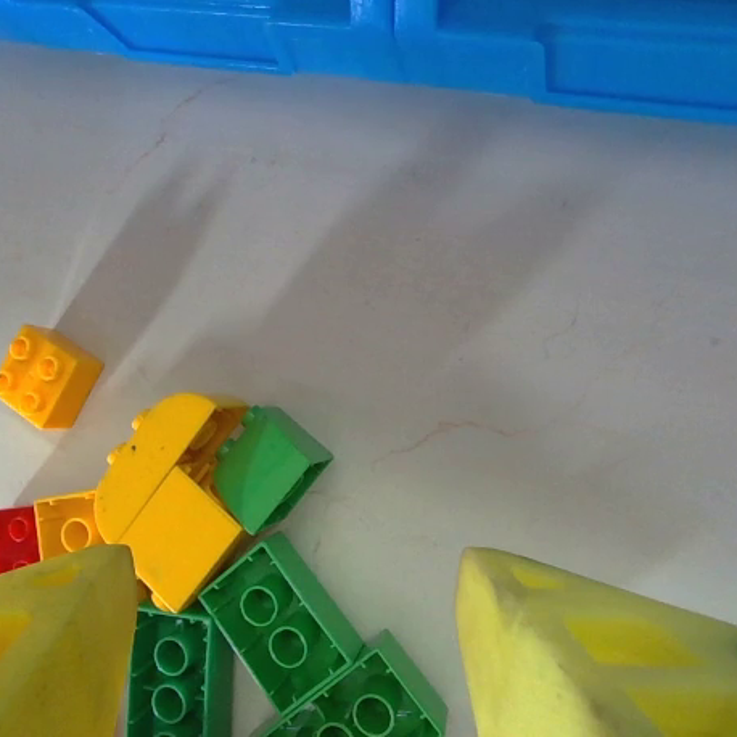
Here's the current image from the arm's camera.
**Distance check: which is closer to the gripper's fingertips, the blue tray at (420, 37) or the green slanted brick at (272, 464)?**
green slanted brick

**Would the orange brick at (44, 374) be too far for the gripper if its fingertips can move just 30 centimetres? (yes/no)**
no

